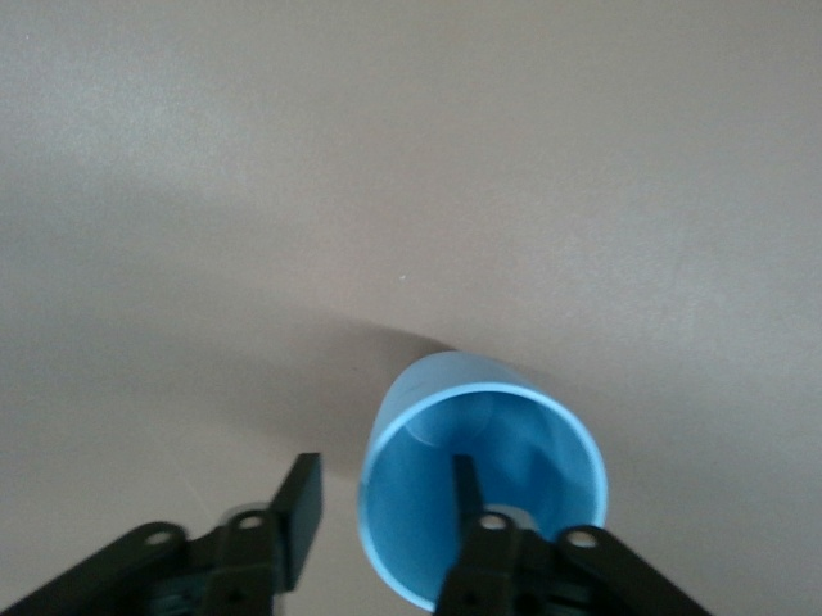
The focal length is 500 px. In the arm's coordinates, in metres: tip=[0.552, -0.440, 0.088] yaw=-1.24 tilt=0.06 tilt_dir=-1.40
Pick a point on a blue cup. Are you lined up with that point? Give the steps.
Blue cup: pixel (403, 481)
Spot straight below the gripper: (383, 501)
Gap right in the image ≈ 0.007 m
Gap up in the image ≈ -0.010 m, ignoring height (the point only appears above the landing spot because of the viewpoint)
Image right, in the arm's axes = (cos(yaw), sin(yaw)) = (cos(-1.24), sin(-1.24)) = (0.325, -0.946)
Image up, in the arm's axes = (-sin(yaw), cos(yaw)) = (0.946, 0.325)
Move = gap right × image right + gap up × image up = 0.007 × (0.325, -0.946) + (-0.010) × (0.946, 0.325) = (-0.007, -0.010) m
Target = tip + move = (0.552, -0.440) + (-0.007, -0.010) = (0.545, -0.450) m
Distance to move = √((-0.007)² + (-0.010)²) = 0.012 m
Lined up (within 0.02 m)? 0.012 < 0.02, so yes
